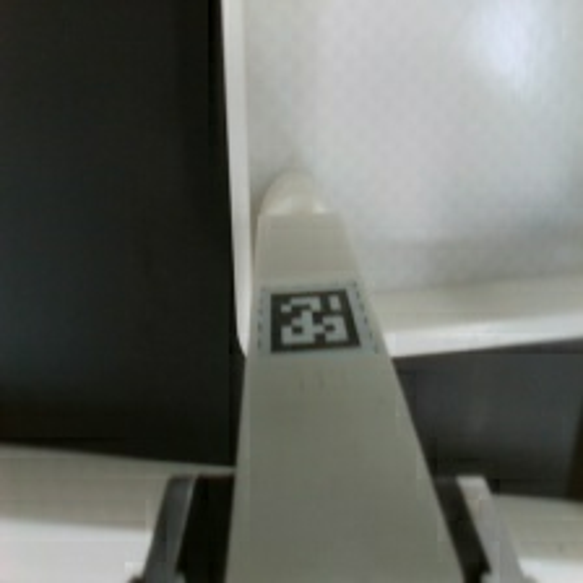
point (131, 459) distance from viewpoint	202 mm
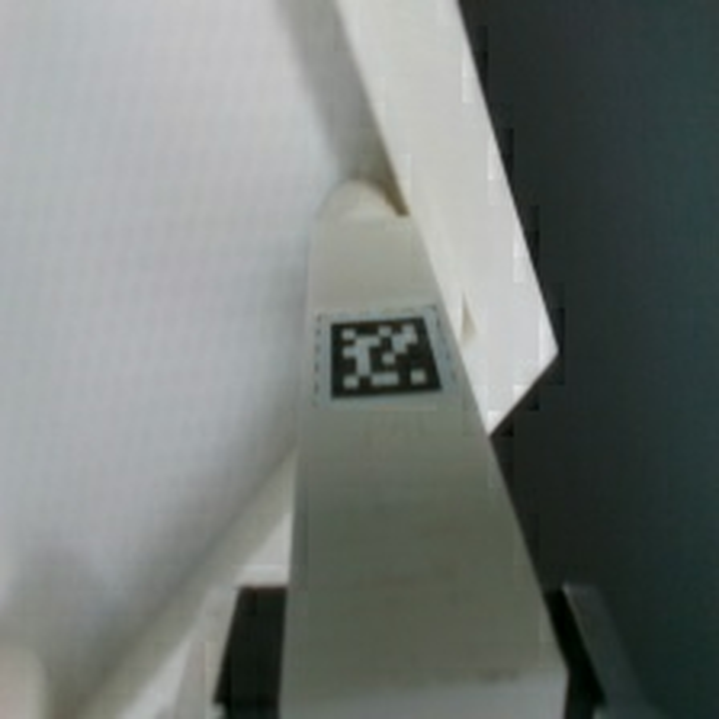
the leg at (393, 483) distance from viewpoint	78 mm
